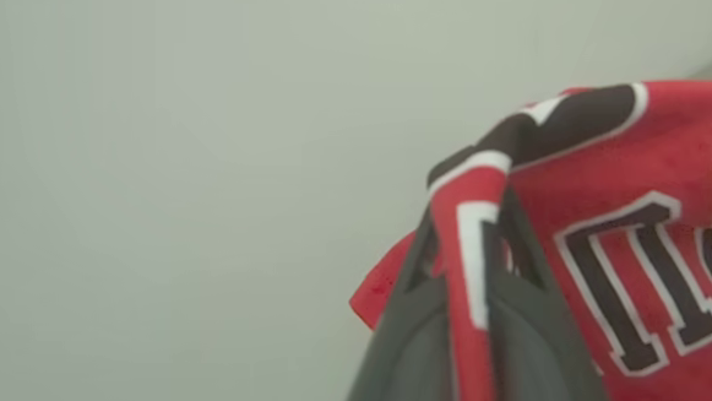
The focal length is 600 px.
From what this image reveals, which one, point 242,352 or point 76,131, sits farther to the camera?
point 242,352

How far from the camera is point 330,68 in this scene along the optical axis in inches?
22.30

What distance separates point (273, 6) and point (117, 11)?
120mm

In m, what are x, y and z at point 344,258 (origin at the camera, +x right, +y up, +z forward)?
(-0.010, -0.059, 0.655)

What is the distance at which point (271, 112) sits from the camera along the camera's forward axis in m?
0.551

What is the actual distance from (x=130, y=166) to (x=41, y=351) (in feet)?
0.494

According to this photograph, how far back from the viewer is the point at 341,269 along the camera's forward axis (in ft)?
2.152

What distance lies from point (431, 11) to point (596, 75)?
0.315 metres

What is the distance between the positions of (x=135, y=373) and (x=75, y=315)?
3.11 inches

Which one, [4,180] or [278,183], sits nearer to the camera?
[4,180]

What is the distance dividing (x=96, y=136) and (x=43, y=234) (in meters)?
0.078

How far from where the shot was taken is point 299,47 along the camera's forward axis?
21.30 inches

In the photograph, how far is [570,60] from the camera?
0.753 m

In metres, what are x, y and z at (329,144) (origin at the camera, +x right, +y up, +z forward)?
(-0.026, 0.054, 0.594)

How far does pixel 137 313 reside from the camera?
0.548 metres

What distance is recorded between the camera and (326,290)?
65.3 cm

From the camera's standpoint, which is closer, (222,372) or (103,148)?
(103,148)

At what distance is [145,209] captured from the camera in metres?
0.521

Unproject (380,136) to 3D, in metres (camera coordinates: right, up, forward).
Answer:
(0.024, 0.064, 0.626)

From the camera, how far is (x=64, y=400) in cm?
53.8

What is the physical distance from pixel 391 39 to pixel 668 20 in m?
0.529
